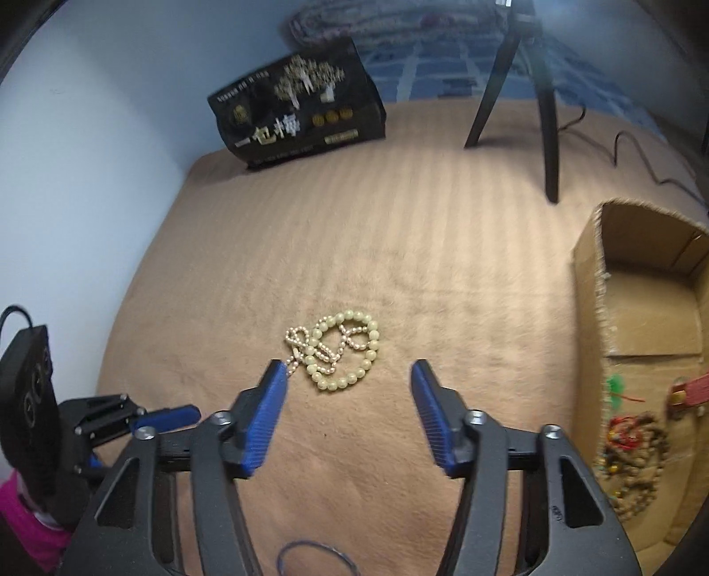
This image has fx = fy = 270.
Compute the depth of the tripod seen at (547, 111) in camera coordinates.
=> 0.149 metres
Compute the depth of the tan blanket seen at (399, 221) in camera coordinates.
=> 0.243 metres
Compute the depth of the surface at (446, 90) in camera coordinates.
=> 0.365 metres
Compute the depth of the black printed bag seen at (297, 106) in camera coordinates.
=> 0.295 metres
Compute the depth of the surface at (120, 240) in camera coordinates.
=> 0.398 metres
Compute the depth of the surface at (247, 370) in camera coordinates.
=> 0.228 metres
